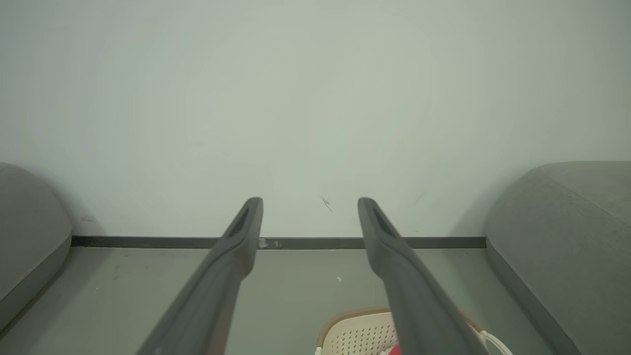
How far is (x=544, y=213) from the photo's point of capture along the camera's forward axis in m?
0.471

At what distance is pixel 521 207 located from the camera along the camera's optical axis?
1.721ft

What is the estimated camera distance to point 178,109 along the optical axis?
0.540 meters

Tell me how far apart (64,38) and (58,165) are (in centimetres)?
33.7

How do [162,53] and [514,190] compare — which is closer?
[162,53]

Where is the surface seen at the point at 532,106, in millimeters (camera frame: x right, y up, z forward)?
(490, 144, 527)

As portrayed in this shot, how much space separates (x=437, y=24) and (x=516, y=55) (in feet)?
0.611

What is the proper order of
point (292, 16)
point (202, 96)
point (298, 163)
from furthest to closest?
point (298, 163), point (202, 96), point (292, 16)

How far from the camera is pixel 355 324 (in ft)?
1.365

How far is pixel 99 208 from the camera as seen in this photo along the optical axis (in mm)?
676

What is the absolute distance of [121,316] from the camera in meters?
0.516

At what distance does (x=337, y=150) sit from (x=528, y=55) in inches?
17.30

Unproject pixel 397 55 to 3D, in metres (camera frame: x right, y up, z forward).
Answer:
(0.166, 0.231, 0.484)

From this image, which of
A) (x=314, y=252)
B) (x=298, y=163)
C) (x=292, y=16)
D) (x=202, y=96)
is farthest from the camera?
(x=314, y=252)

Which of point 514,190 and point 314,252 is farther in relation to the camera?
point 314,252

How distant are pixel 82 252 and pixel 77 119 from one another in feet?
1.282

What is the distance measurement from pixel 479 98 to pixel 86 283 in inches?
41.01

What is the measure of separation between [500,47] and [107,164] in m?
0.946

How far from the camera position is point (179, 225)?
70.7 cm

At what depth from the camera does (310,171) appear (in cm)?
62.1

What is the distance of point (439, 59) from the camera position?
48.6 cm

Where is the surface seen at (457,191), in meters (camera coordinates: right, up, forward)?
(0.382, -0.055, 0.647)
